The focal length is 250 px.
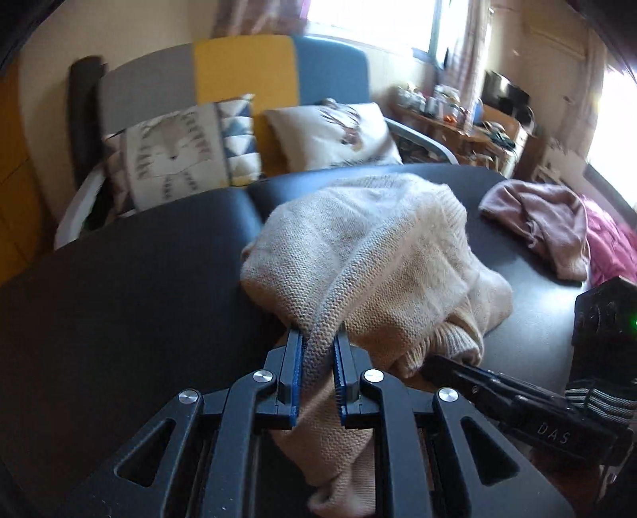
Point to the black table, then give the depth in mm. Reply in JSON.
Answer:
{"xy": [119, 287], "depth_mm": 236}

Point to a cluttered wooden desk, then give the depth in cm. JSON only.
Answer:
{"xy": [457, 123], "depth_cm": 109.2}

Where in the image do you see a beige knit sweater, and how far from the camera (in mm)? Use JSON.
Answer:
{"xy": [378, 255], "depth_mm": 125}

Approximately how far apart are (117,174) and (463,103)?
2041 millimetres

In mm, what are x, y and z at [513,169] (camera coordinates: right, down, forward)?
(2101, -1004, 1784)

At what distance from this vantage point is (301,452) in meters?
0.096

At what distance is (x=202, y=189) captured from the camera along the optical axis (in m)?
0.672

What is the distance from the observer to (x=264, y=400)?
0.070 metres

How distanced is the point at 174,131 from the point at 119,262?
53.0cm

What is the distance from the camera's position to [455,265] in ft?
0.496

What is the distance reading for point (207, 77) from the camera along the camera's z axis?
23.30 inches

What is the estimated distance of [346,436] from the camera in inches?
3.73

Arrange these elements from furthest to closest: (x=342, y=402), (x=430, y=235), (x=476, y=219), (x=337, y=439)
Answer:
1. (x=476, y=219)
2. (x=430, y=235)
3. (x=337, y=439)
4. (x=342, y=402)

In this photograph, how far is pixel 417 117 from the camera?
3.739 ft

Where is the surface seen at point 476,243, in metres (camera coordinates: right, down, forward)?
(0.266, -0.036, 0.337)

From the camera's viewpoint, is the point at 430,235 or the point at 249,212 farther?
the point at 249,212

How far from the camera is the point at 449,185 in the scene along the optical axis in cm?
48.1

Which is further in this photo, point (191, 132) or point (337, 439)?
point (191, 132)

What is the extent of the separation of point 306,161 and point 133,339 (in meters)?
0.723

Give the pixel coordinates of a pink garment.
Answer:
(546, 222)

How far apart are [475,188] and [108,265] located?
2.520ft
